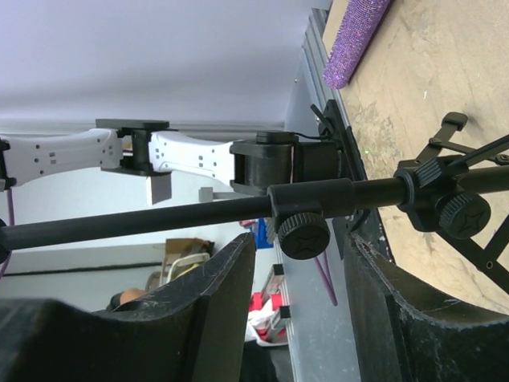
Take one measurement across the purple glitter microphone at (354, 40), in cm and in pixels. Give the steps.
Real span ≈ 3.6 cm
Opposite edges: (339, 32), (366, 46)
Span in pixels = √((366 − 339)² + (46 − 32)²) = 30 px
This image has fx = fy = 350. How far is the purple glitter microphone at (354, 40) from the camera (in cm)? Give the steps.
Depth = focal length × real span ÷ span in pixels = 350 × 3.6 ÷ 30 = 42.0 cm
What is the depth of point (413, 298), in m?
0.076
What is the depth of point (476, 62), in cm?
26.1
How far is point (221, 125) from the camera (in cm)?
80.9
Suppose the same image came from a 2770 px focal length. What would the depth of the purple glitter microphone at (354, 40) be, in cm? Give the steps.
Depth = focal length × real span ÷ span in pixels = 2770 × 3.6 ÷ 30 = 332.4 cm
